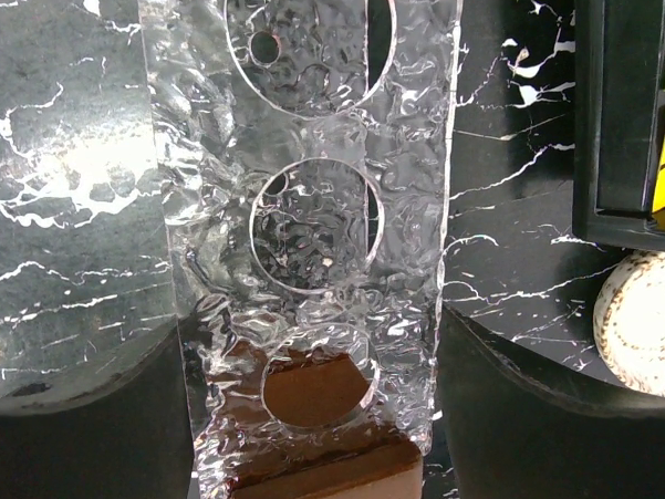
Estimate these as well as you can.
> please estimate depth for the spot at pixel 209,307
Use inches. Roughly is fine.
5 in
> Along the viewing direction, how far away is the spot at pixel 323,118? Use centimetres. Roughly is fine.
11 cm
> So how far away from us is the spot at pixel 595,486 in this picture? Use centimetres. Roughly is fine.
6 cm
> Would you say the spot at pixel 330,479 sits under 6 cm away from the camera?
No
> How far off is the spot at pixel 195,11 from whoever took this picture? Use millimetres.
101 mm
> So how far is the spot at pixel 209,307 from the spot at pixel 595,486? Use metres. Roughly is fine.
0.09 m
